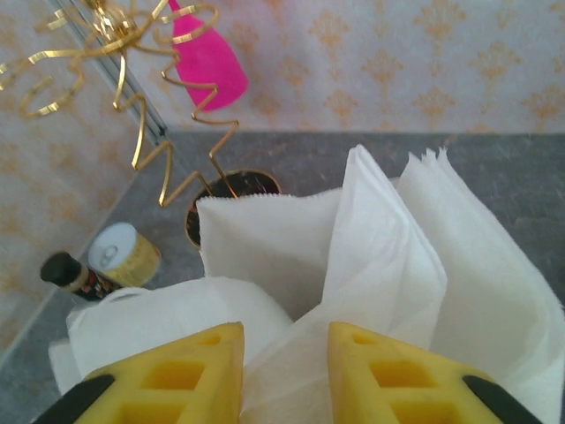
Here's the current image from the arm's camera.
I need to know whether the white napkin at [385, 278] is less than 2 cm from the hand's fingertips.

No.

